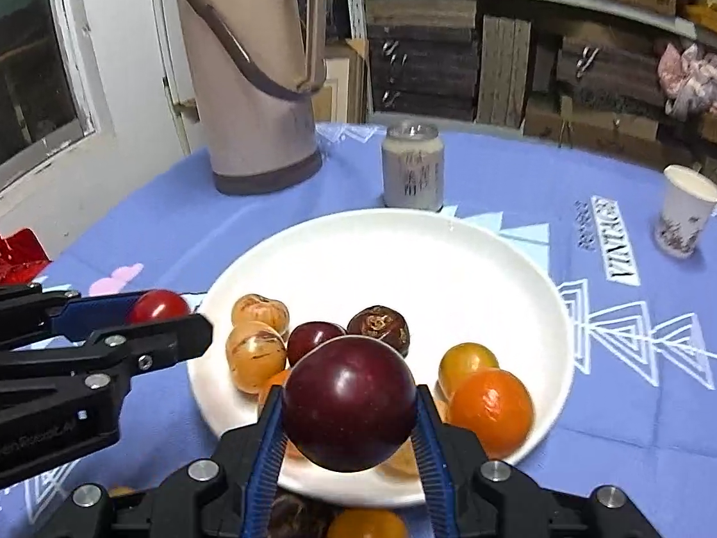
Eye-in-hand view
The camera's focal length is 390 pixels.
The true width of the dark plum at <350, 402> is 1.4 inches.
